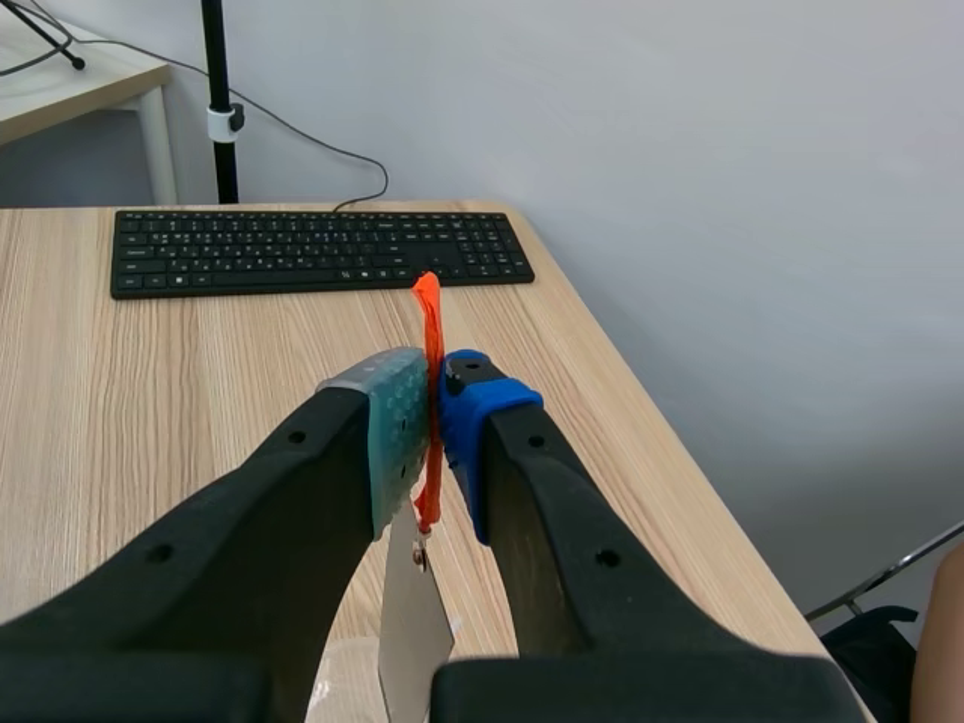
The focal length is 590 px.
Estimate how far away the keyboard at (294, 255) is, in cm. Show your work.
Physical size: about 41.7 cm
Opposite edges: (113, 255), (524, 255)
Size in pixels = 524 - 113 = 411 px
Depth = focal length * physical size / size in pixels = 590 * 41.7 / 411 = 59.9 cm
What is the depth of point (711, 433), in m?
0.893
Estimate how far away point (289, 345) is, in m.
0.534
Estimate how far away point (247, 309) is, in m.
0.552
